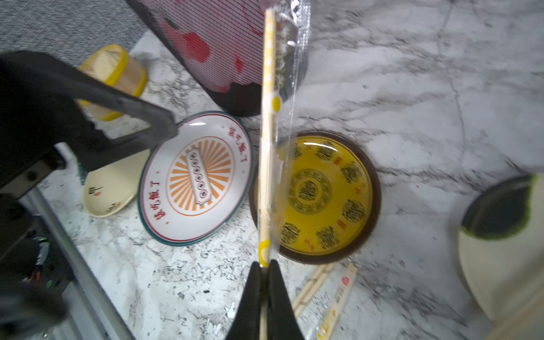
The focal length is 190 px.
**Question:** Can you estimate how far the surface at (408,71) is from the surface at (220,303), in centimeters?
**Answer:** Roughly 37.8 centimeters.

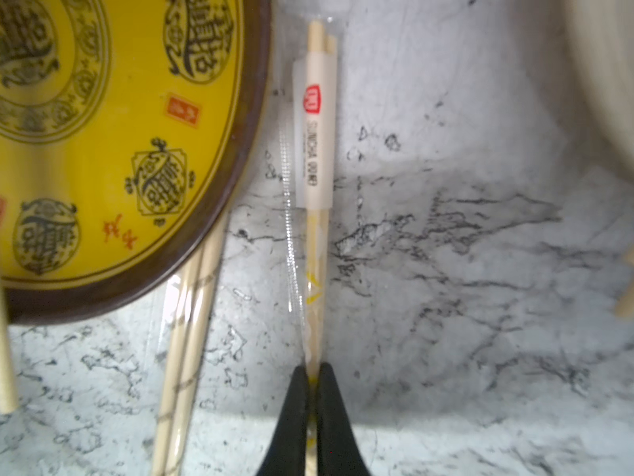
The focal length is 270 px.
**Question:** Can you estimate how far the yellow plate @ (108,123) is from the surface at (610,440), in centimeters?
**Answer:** Roughly 19.1 centimeters.

